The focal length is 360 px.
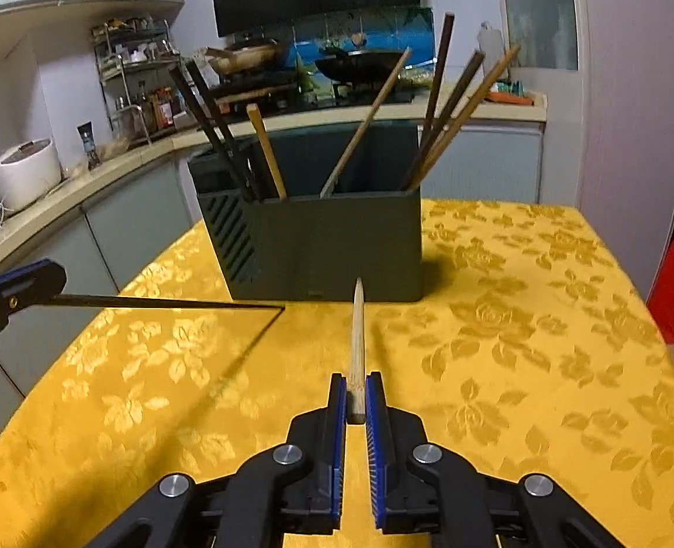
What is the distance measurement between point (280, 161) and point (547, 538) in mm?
342

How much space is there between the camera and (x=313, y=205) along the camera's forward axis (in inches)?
12.06

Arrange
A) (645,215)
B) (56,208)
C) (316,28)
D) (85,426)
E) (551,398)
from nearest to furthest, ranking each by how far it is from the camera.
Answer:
(551,398), (85,426), (645,215), (56,208), (316,28)

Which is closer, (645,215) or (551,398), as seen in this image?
(551,398)

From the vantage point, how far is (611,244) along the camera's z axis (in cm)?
69.5

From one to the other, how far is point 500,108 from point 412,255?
2.581ft

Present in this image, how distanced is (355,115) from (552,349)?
881 millimetres

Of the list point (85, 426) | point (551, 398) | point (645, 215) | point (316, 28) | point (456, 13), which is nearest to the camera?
point (551, 398)

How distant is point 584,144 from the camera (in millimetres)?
606

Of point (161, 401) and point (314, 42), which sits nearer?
point (161, 401)

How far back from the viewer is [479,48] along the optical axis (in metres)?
1.183

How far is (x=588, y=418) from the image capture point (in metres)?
0.199

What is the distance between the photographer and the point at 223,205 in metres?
0.328

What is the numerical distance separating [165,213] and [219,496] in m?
1.228

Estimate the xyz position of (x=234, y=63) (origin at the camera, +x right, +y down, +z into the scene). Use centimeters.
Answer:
(-36.9, -75.4, 108.5)

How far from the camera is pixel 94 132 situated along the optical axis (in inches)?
44.32

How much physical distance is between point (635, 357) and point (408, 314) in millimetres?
225

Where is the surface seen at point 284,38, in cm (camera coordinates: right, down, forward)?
(-23.9, -104.1, 132.9)

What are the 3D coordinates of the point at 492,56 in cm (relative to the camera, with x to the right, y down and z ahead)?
(58.4, -85.1, 110.8)

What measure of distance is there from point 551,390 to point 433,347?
0.106 meters

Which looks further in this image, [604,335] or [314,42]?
[314,42]

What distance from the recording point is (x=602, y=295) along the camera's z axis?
1.004 ft

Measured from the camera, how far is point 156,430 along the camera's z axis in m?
0.247
